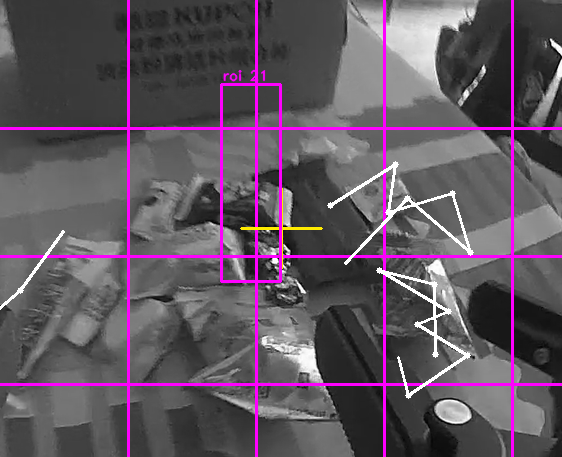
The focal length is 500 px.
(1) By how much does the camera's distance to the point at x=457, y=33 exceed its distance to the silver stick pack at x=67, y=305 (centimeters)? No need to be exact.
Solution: Approximately 40 centimeters.
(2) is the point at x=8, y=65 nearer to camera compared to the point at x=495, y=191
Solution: No.
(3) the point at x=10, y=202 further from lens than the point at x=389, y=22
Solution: No.
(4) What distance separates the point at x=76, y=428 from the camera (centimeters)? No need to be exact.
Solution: It's about 20 centimeters away.
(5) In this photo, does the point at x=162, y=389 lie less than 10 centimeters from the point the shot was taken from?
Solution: No.
